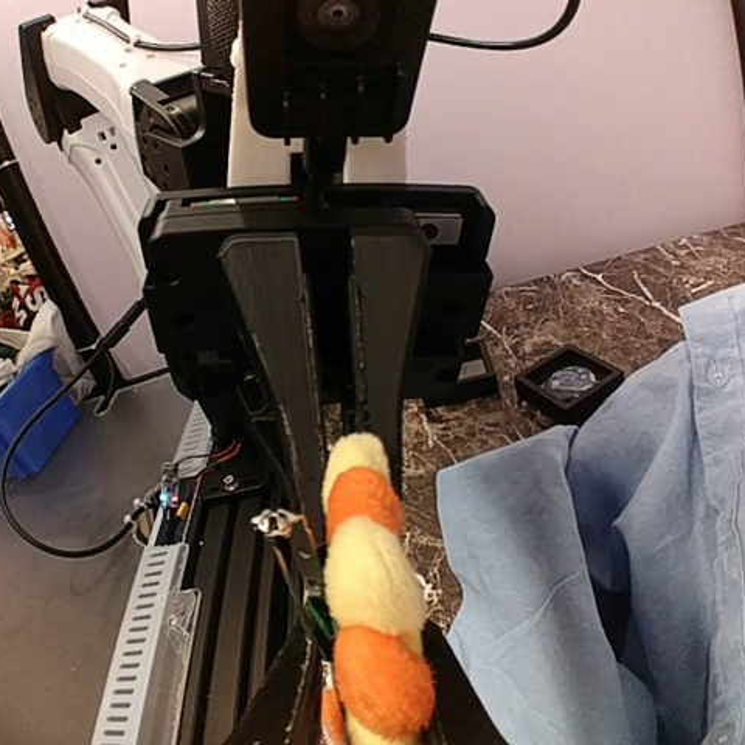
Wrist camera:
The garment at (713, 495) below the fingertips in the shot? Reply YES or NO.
NO
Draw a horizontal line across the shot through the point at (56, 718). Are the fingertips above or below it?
above
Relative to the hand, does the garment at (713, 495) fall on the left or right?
right
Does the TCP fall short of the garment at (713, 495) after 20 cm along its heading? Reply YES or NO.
NO
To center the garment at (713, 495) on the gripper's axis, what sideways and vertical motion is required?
15.2 cm to the right, 4.6 cm down
